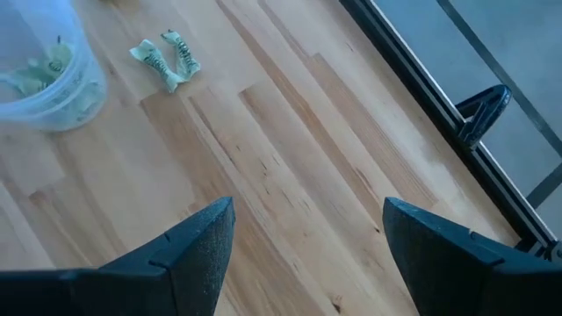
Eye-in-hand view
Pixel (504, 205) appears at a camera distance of thirty-four centimetres.
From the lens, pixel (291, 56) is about thirty-three centimetres away.
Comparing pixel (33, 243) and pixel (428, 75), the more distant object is pixel (428, 75).
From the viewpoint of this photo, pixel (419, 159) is thirty-four centimetres away.
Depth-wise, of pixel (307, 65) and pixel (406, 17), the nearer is pixel (307, 65).
